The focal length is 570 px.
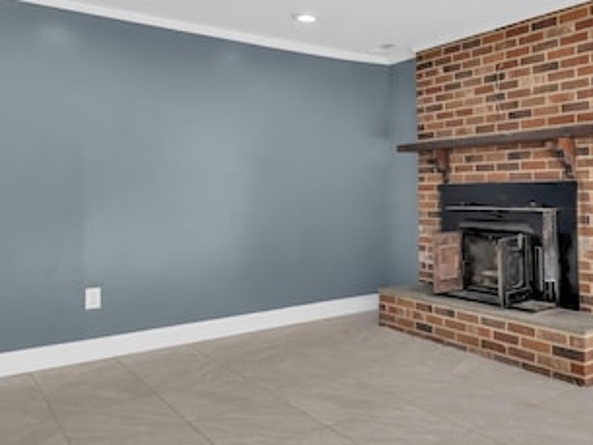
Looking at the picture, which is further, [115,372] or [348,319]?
[348,319]

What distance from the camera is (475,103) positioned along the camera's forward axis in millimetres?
3967

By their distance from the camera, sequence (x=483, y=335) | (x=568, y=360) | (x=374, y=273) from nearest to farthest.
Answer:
(x=568, y=360), (x=483, y=335), (x=374, y=273)

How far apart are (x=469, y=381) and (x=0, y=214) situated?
9.22 feet

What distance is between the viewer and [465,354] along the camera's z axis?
137 inches

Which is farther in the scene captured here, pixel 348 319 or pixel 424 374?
pixel 348 319

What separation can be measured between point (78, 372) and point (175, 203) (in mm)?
1179

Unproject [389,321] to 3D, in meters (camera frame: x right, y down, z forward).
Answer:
(0.72, 0.74, 4.21)

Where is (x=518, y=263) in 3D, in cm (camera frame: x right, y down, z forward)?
(146, 27, 354)

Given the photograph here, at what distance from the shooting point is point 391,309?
13.8 ft

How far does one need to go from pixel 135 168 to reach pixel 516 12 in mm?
2696

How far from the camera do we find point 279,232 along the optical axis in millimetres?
4465

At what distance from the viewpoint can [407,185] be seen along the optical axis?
4.77 metres

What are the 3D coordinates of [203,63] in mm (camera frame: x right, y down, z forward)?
(-621, -1131, 4147)

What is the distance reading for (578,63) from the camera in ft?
10.4

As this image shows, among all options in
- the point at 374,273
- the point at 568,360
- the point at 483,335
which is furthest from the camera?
the point at 374,273

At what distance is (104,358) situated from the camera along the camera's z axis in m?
3.88

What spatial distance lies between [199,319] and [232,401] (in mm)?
1264

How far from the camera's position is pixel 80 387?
11.0 ft

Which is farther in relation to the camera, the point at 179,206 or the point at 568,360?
the point at 179,206

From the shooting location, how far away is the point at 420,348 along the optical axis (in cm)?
367

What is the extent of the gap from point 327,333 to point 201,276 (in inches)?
38.4

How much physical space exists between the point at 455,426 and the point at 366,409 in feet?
1.50
